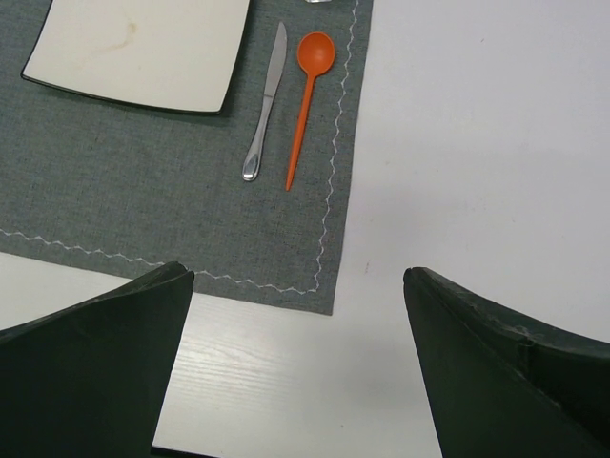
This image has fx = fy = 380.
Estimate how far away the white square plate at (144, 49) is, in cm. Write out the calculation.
Physical span ≈ 21.5 cm
Edge pixels: (30, 56), (236, 56)
Apparent span = 236 − 30 = 206 px
Distance from the camera = focal length × physical span ÷ apparent span = 380 × 21.5 ÷ 206 = 39.7 cm
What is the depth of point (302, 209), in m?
0.396
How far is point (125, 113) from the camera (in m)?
0.406
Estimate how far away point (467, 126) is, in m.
0.415
